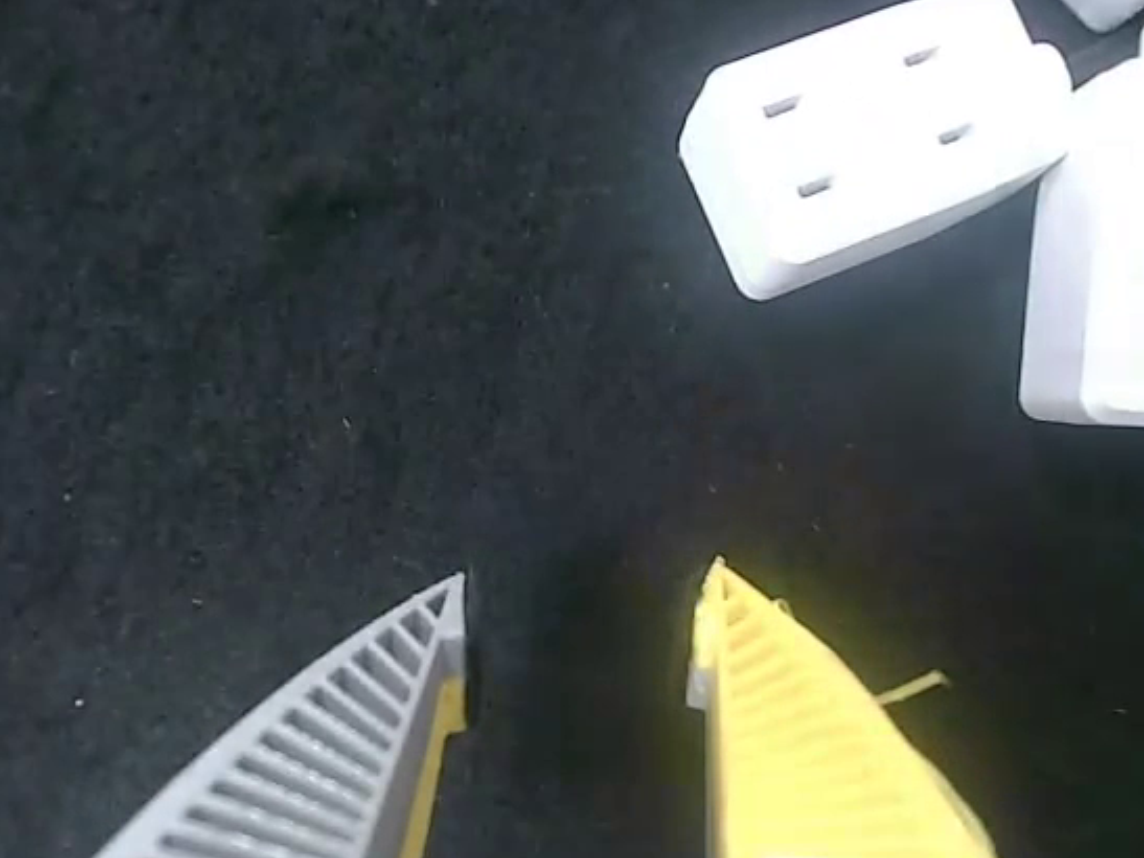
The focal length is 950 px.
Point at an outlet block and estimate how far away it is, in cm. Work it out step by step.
Position in the image: (877, 134)
Endpoints: (700, 201), (1059, 56)
Size in pixels = sqrt((1059 - 700)^2 + (201 - 56)^2) = 387 px
Physical size ≈ 5.2 cm
Distance = focal length * physical size / size in pixels = 950 * 5.2 / 387 = 12.8 cm
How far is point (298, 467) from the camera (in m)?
0.14
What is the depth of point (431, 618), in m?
0.12
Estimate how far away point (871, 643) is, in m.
0.14
